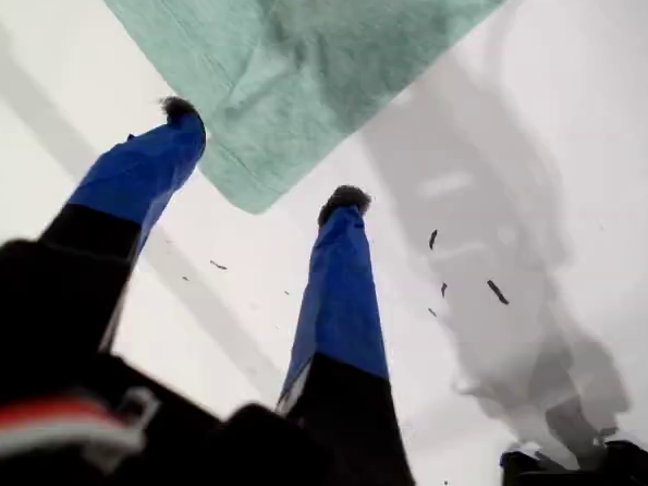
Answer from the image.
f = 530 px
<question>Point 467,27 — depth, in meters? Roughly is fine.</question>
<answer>0.19m</answer>
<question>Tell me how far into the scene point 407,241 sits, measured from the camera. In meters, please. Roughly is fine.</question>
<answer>0.25m</answer>
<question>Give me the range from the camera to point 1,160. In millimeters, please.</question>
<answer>327mm</answer>
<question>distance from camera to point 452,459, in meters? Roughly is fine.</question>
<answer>0.34m</answer>
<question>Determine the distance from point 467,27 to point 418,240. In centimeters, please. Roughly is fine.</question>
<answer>10cm</answer>
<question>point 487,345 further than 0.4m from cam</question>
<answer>no</answer>
